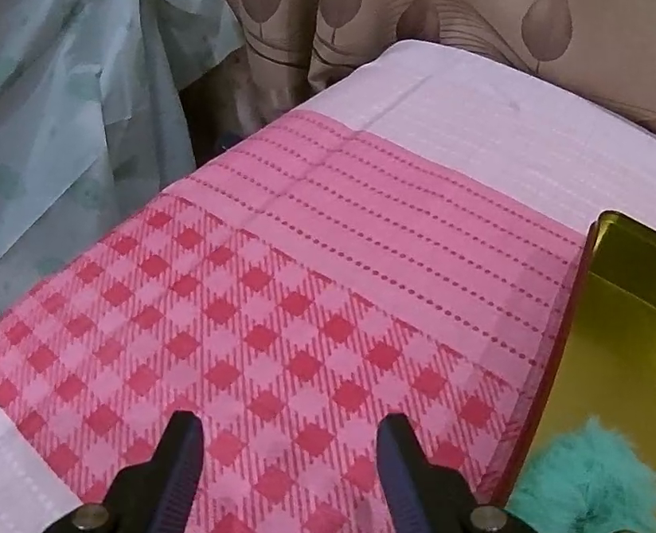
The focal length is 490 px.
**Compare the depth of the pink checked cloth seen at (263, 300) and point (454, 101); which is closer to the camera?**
In the comparison between the pink checked cloth seen at (263, 300) and point (454, 101), the closer to the camera is the pink checked cloth seen at (263, 300).

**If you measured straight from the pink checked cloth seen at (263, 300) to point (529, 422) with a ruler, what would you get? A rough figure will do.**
The Euclidean distance from the pink checked cloth seen at (263, 300) to point (529, 422) measures 6 inches.

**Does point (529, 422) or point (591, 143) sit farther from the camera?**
Of point (529, 422) and point (591, 143), the more remote from the camera is point (591, 143).

